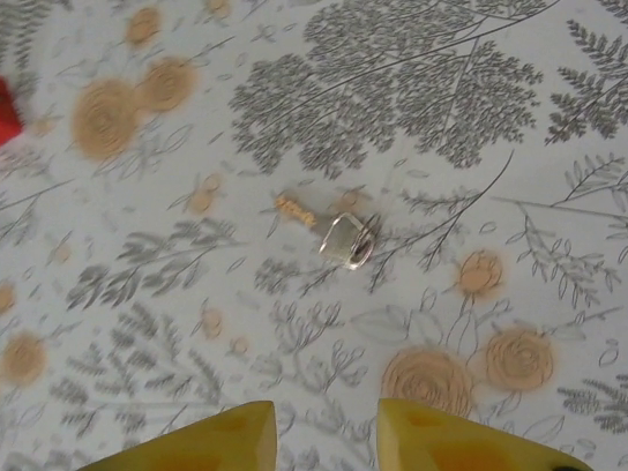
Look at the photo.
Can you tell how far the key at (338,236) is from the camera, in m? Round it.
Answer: ~0.21 meters
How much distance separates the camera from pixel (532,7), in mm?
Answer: ~200 millimeters
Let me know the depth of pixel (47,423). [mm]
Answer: ~245 millimeters
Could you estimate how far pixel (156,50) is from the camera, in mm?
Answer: ~250 millimeters
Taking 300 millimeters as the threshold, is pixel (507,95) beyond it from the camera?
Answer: no
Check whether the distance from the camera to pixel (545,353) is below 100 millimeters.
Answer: no
